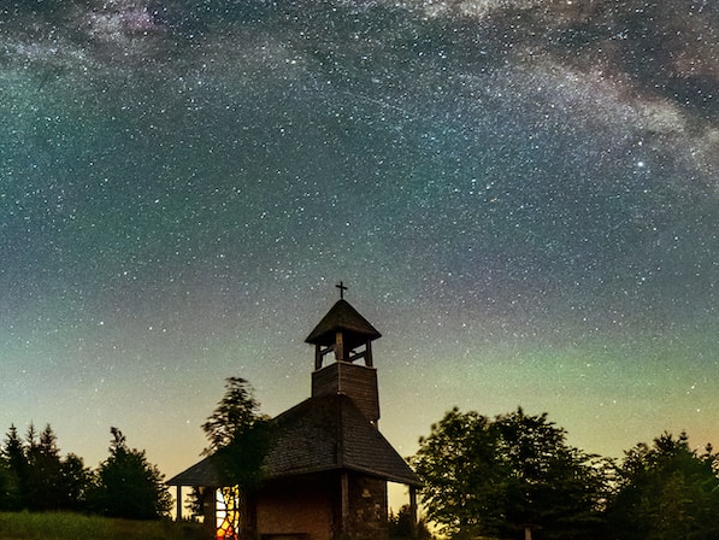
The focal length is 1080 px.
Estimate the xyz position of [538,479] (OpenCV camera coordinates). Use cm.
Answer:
(881, 1052, 5351)

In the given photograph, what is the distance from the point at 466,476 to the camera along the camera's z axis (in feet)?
176

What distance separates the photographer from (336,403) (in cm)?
4795

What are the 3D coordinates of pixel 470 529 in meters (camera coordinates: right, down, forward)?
(5.36, 12.87, 52.71)

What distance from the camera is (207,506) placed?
45.7 m

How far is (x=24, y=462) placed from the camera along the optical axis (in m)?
54.1

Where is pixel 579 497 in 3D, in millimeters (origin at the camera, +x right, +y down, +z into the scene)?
(10657, 11224, 52689)

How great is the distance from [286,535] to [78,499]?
1103cm

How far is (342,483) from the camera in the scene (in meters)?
42.3

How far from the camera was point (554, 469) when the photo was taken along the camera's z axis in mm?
53833

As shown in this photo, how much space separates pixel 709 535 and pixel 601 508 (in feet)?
19.1

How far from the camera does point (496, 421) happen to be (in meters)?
55.7

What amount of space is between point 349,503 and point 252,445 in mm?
5093

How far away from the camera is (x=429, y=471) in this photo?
56.6 m

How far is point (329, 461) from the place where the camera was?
43088mm

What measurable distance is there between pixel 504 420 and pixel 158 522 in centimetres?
1993
